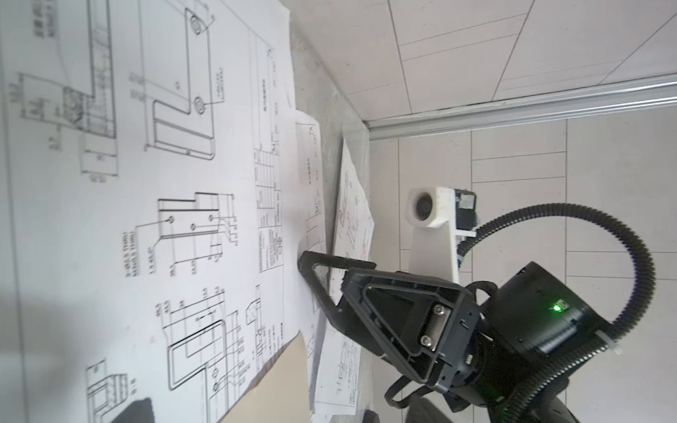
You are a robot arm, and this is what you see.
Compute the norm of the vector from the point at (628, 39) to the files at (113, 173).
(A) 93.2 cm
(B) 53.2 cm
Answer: (B) 53.2 cm
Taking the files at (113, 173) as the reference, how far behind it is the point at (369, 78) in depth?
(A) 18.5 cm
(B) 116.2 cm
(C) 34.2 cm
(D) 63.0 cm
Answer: (C) 34.2 cm
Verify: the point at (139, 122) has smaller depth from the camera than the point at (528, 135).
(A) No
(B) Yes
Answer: (B) Yes
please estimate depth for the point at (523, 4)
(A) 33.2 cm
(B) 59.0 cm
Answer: (A) 33.2 cm
